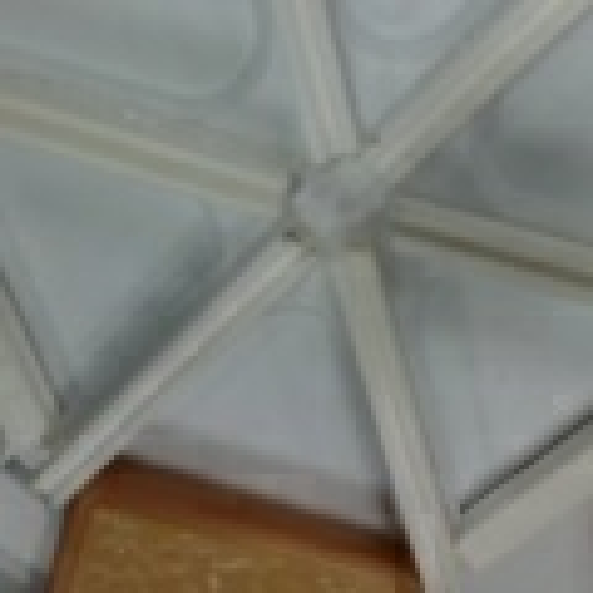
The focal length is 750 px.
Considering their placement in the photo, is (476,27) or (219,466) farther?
(219,466)

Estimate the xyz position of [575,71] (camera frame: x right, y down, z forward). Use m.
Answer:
(0.046, -0.045, 0.137)

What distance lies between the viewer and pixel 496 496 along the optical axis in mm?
169

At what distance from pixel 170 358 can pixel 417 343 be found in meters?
0.052

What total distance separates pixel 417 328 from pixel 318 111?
0.052 metres

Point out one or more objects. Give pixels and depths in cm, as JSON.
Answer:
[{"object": "tan-brown bread square", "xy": [234, 536], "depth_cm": 16.9}]

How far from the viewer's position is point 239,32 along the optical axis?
0.442 ft

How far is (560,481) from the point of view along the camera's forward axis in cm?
16.3

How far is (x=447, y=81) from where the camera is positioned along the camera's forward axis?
0.130m

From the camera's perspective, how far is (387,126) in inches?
5.18

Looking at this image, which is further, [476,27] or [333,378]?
[333,378]

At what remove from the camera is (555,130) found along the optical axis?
0.141 m

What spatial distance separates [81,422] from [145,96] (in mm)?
71

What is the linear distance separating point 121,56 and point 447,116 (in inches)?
2.39

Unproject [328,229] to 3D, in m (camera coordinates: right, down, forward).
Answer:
(0.001, -0.016, 0.136)

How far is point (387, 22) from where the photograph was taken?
129mm

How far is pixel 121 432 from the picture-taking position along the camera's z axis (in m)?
0.160
